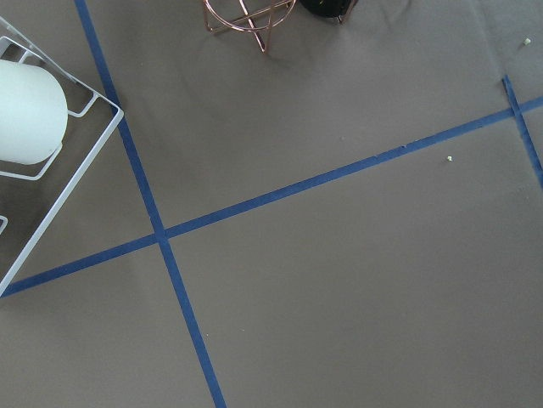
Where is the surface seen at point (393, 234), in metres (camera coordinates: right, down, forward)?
(0.126, 0.029, 0.410)

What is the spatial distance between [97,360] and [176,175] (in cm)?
19.4

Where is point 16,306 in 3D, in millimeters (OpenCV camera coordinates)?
(-243, 95, 375)

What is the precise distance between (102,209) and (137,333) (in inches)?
4.93

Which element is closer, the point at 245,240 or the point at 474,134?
the point at 245,240

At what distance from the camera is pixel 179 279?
0.389 metres

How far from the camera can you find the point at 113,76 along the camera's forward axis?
39.3cm

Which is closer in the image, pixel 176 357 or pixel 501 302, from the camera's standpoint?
pixel 176 357

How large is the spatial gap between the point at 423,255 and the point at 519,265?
107 mm

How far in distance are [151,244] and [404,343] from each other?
0.275 m

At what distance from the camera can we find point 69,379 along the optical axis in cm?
37.5

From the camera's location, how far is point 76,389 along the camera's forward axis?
1.232 feet

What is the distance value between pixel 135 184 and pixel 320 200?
0.610ft

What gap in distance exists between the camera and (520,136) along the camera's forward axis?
428mm

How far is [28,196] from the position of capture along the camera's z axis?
380mm

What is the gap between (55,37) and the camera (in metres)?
0.390

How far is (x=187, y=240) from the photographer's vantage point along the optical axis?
15.41 inches

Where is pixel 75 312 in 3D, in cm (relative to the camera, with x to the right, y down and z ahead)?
(-18.8, 10.2, 37.9)

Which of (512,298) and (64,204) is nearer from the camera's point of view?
(64,204)

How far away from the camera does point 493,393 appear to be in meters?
0.411

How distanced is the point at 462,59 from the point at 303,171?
0.214 meters
